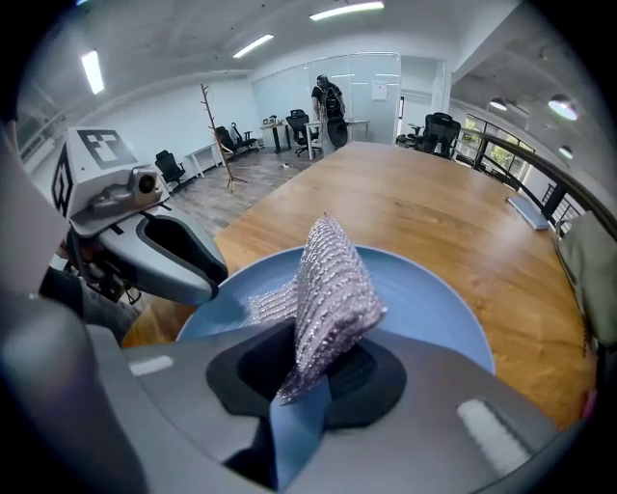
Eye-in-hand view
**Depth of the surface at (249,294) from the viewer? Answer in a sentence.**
Looking through the camera, the surface at (249,294) is about 13.2 cm away.

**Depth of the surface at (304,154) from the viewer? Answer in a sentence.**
Looking through the camera, the surface at (304,154) is about 316.5 cm away.

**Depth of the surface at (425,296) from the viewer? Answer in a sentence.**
Looking through the camera, the surface at (425,296) is about 10.6 cm away.

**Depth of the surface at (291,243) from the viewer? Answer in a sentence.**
Looking through the camera, the surface at (291,243) is about 19.3 cm away.

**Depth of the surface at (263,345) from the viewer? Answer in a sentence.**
Looking through the camera, the surface at (263,345) is about 6.4 cm away.

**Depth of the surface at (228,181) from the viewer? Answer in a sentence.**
Looking through the camera, the surface at (228,181) is about 261.6 cm away.

